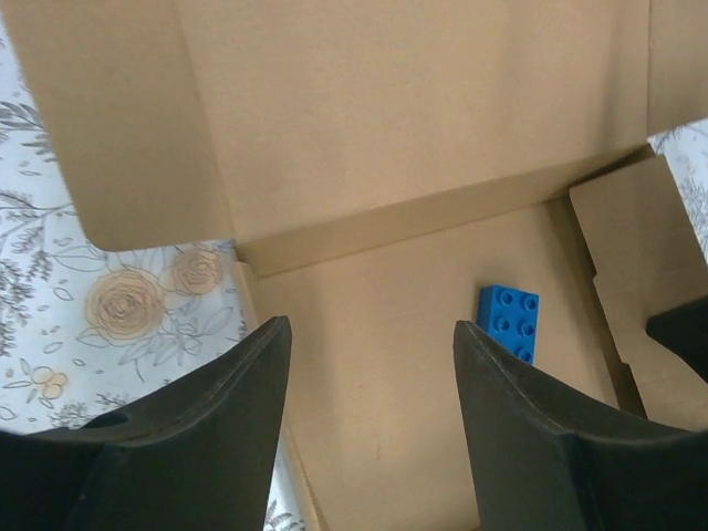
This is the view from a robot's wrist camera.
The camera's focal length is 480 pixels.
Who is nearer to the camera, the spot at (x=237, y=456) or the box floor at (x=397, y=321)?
the spot at (x=237, y=456)

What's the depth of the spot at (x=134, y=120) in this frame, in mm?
187 mm

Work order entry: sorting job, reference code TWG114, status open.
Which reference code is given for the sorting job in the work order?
TWG114

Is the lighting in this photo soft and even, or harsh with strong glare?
Soft and even

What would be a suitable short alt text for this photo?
Gripper over a blue toy brick in an open cardboard box

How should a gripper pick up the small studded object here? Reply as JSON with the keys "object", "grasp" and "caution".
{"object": "blue toy brick", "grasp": "pinch it by two opposite sides", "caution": "avoid hitting the box wall and flaps"}

